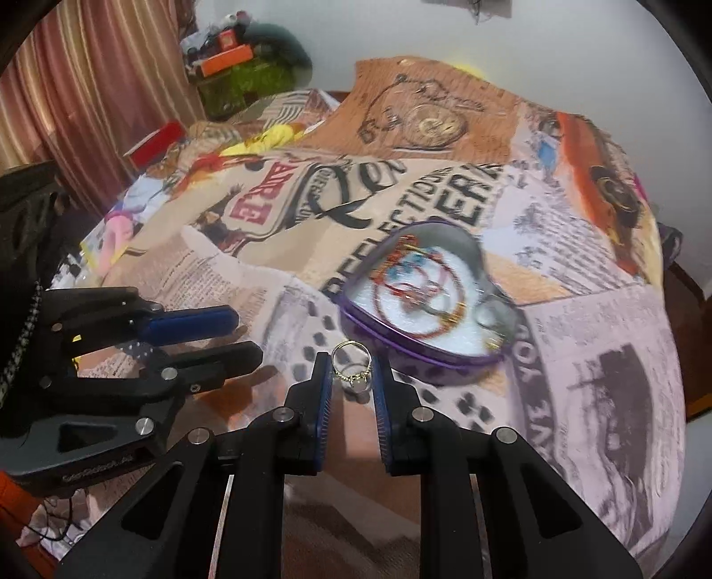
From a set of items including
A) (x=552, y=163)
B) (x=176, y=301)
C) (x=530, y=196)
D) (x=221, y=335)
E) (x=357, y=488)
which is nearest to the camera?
(x=357, y=488)

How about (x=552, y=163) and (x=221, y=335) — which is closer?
(x=221, y=335)

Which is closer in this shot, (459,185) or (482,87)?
(459,185)

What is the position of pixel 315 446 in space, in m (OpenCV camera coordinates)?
(-0.009, 0.043, 0.069)

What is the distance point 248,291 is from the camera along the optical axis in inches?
7.36

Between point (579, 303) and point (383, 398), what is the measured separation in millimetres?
190

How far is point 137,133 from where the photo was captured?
3.552ft

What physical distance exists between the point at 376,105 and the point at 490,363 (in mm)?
549

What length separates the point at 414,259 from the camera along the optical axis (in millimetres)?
169

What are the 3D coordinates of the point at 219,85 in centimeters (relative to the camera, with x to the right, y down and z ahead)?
(-71.4, -116.5, 108.1)

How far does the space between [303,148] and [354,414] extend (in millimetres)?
493

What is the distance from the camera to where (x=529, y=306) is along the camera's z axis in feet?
0.550

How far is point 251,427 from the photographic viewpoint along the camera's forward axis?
7.1 cm

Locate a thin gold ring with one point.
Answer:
(358,380)

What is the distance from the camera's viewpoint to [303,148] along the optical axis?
0.479 metres

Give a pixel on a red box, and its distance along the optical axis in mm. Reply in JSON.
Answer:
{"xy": [156, 140], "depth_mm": 799}

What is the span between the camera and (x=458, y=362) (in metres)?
0.122

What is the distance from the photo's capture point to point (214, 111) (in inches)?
50.37

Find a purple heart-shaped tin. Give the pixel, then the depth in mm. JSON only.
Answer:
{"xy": [401, 354], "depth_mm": 136}

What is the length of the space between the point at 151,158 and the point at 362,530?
1.256m
